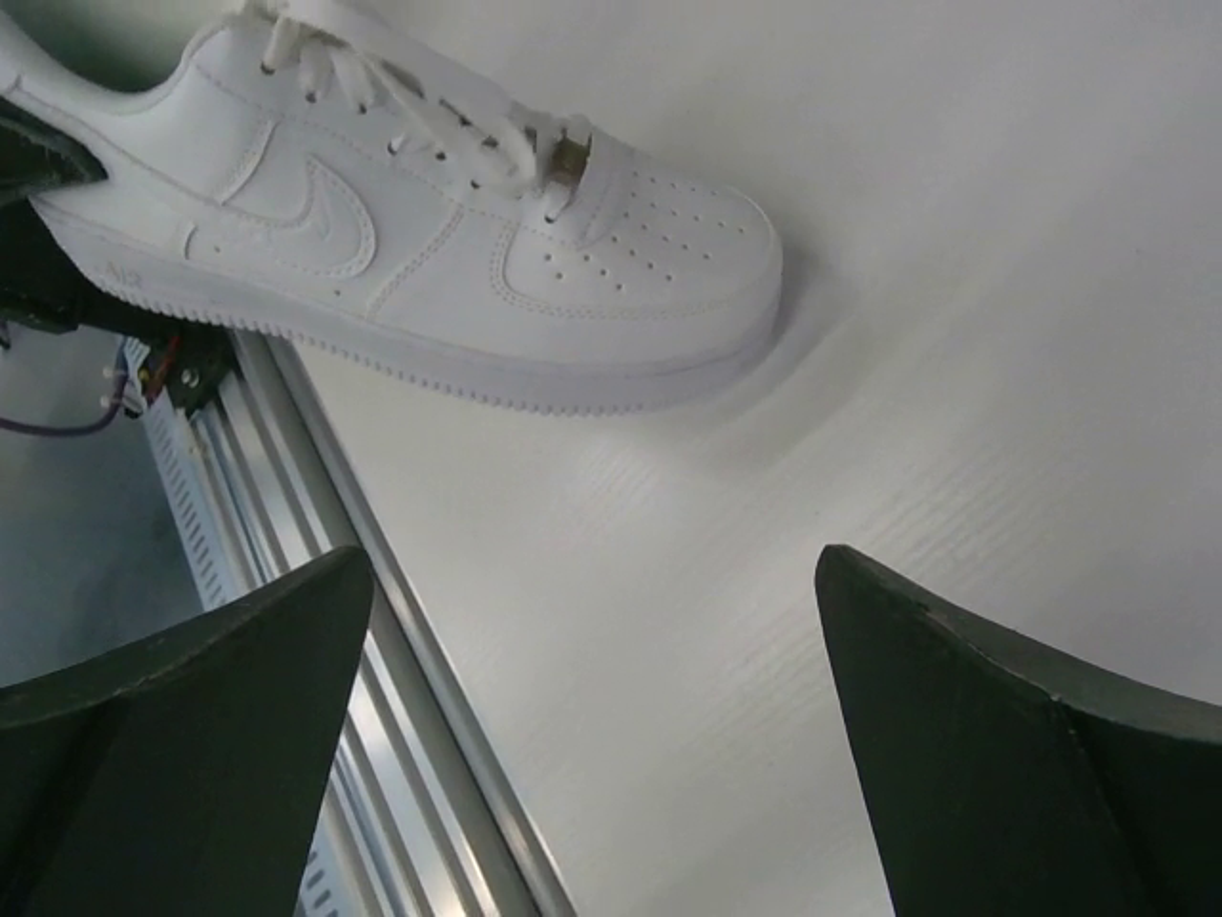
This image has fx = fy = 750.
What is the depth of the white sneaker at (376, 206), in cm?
24.9
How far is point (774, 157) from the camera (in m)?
0.310
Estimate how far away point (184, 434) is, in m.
0.549
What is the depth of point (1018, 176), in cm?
25.6
